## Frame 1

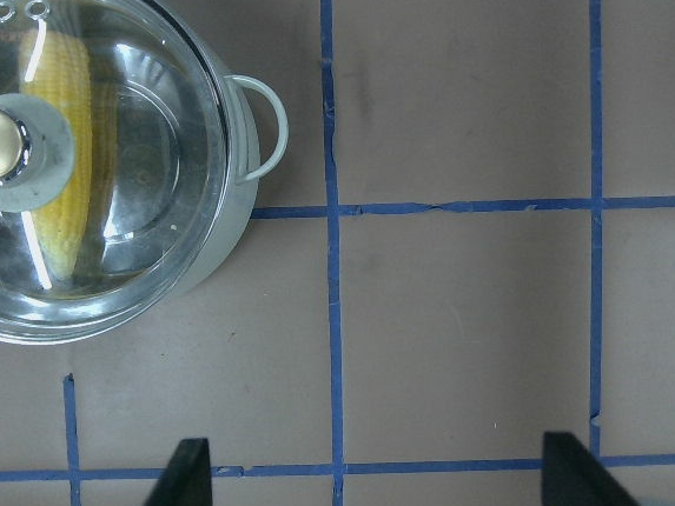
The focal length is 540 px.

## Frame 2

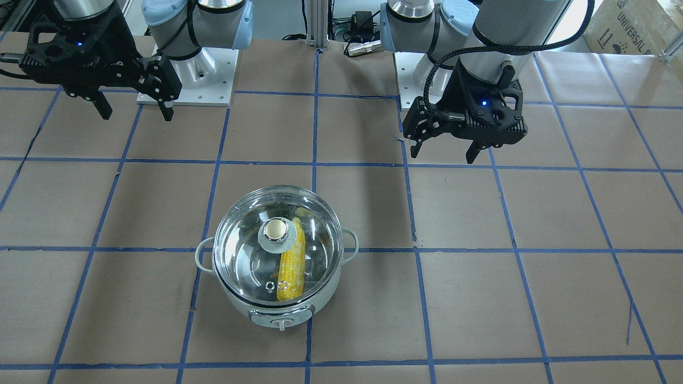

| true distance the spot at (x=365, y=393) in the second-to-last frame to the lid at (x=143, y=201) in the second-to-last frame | 26 centimetres. |
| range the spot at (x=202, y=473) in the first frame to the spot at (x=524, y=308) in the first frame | 41 centimetres. |
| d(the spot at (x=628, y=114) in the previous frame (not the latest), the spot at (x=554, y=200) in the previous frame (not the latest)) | 10 centimetres. |
